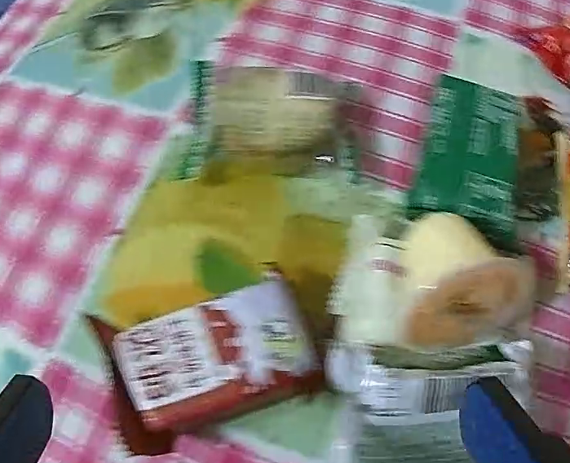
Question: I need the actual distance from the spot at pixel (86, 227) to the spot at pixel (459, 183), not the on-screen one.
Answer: about 161 millimeters

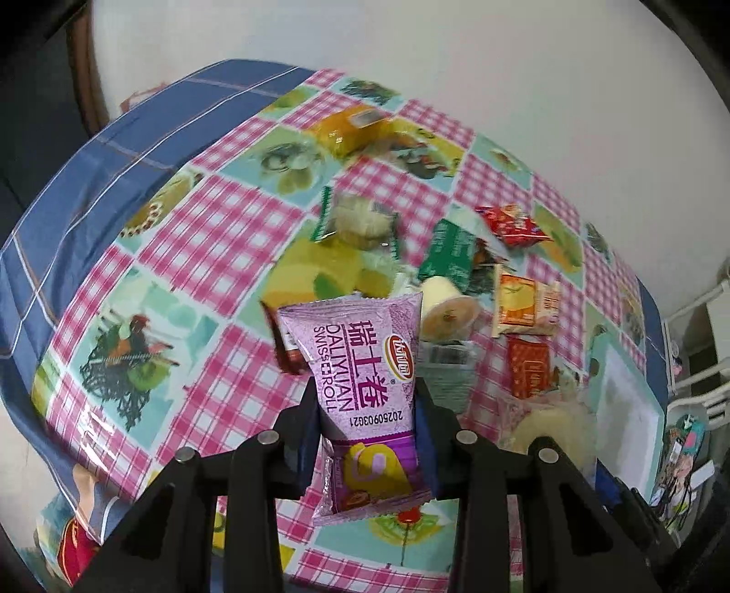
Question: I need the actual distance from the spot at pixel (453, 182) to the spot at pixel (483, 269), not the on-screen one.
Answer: about 126 millimeters

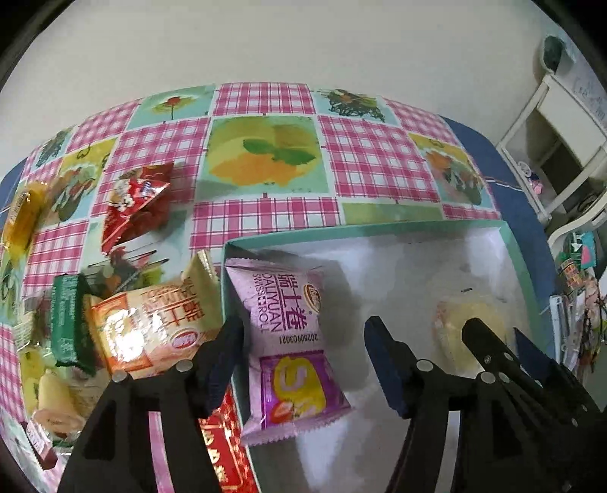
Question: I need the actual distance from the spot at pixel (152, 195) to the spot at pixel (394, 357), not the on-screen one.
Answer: about 164 millimeters

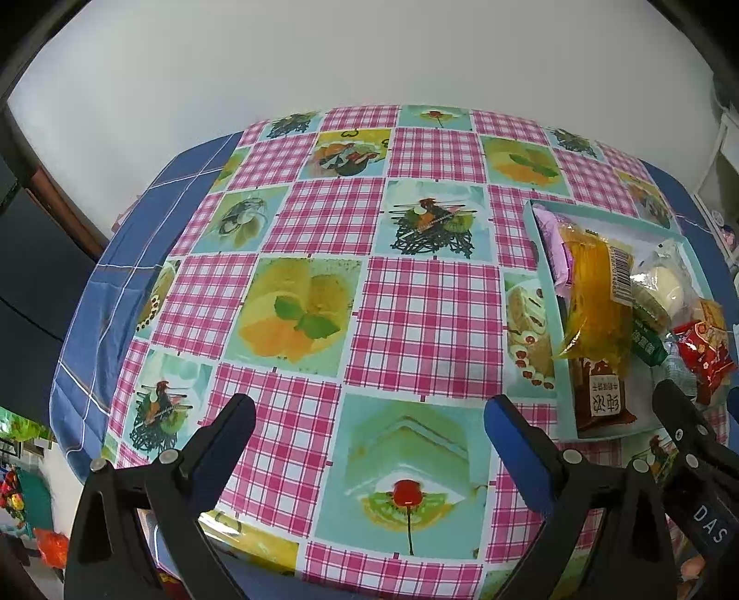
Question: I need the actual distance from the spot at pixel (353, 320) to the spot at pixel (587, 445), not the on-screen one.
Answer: about 222 millimeters

